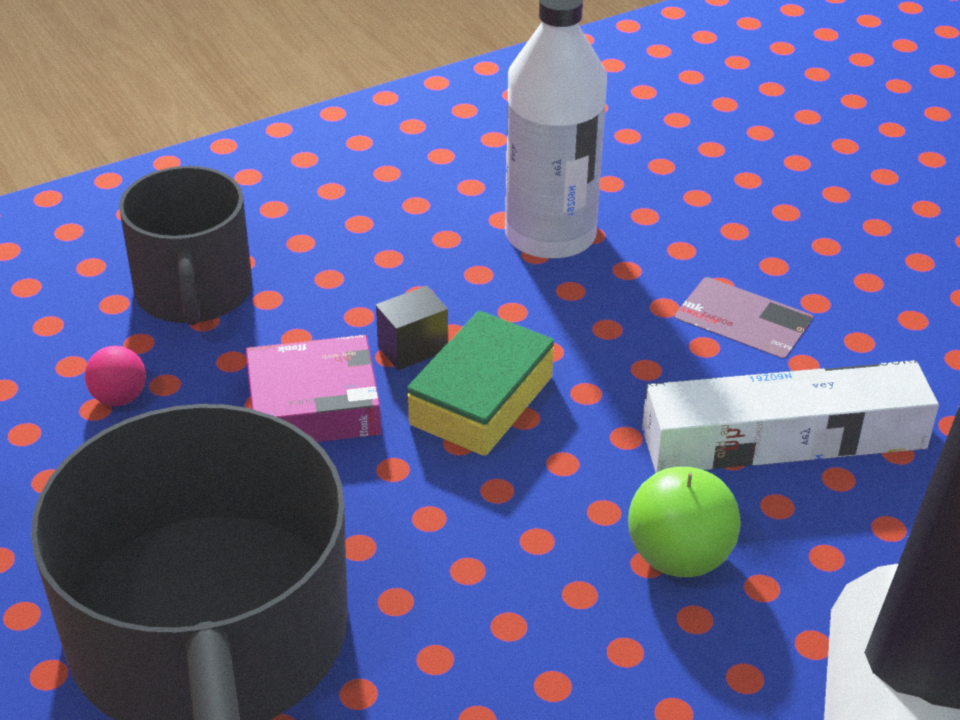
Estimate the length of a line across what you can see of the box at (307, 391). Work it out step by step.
True span ≈ 8.1 cm
Edge pixels: (251, 398), (375, 384)
Apparent span = √((375 - 251)² + (398 - 384)²) = 125 px
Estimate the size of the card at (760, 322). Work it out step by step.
True span ≈ 8.5 cm
Edge pixels: (689, 296), (799, 337)
Apparent span = √((799 - 689)² + (337 - 296)²) = 117 px
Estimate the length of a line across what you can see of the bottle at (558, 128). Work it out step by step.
True span ≈ 6.8 cm
Edge pixels: (507, 127), (603, 130)
Apparent span = √((603 - 507)² + (130 - 127)²) = 96 px
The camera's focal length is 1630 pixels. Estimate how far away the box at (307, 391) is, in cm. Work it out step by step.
Distance from the camera = focal length × true span / apparent span = 1630 × 8.1 / 125 = 105.6 cm
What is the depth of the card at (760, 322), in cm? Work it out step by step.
Distance from the camera = focal length × true span / apparent span = 1630 × 8.5 / 117 = 118.4 cm
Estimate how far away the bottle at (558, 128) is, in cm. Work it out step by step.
Distance from the camera = focal length × true span / apparent span = 1630 × 6.8 / 96 = 115.5 cm
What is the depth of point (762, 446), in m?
1.05
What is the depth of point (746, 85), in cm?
139.9
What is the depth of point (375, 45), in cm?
324.1
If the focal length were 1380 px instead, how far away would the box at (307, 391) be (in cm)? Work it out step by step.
Distance from the camera = focal length × true span / apparent span = 1380 × 8.1 / 125 = 89.4 cm
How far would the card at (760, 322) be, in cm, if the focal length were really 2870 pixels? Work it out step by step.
Distance from the camera = focal length × true span / apparent span = 2870 × 8.5 / 117 = 208.5 cm
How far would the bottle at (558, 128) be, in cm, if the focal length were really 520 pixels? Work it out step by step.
Distance from the camera = focal length × true span / apparent span = 520 × 6.8 / 96 = 36.8 cm
